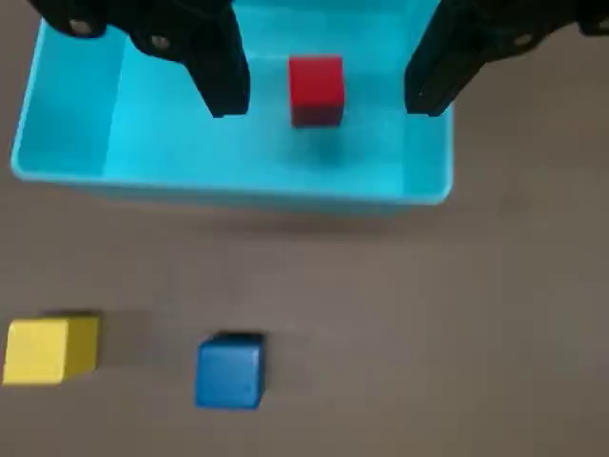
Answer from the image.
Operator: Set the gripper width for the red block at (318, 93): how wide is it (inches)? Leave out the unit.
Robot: 1.9
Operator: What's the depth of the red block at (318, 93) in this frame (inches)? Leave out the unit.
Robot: 12.5
